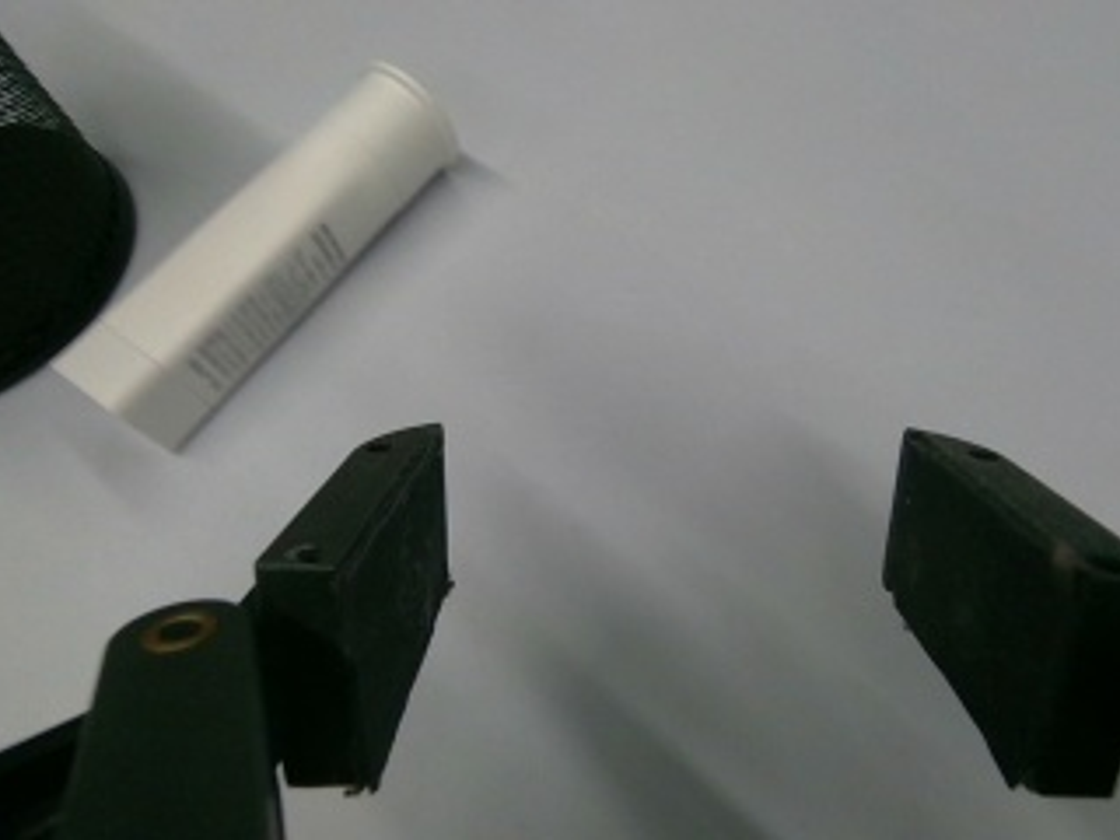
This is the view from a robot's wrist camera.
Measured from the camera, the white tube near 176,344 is 5.4 in away.
